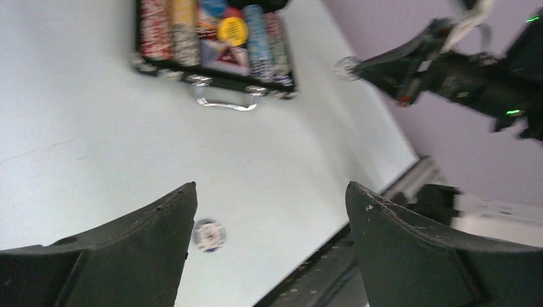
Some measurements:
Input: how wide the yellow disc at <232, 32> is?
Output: 56 mm.
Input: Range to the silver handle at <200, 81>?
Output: 442 mm.
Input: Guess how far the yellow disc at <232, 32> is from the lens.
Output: 500 mm.
